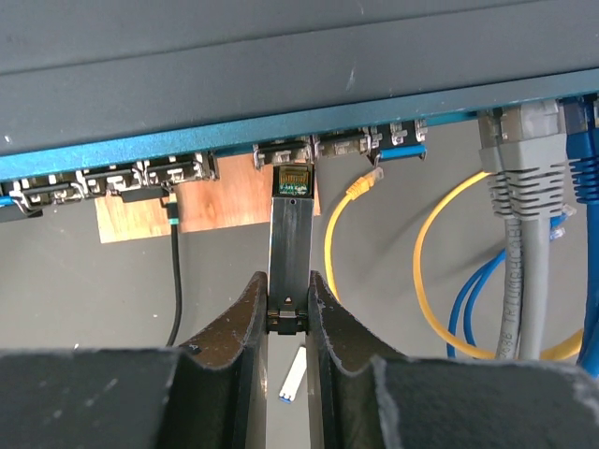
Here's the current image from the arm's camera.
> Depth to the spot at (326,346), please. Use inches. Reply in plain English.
3.0 in or so.
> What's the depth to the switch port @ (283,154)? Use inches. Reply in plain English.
Somewhere near 3.4 in.
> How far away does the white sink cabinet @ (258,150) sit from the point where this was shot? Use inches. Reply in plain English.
No white sink cabinet in view, so I can't say.
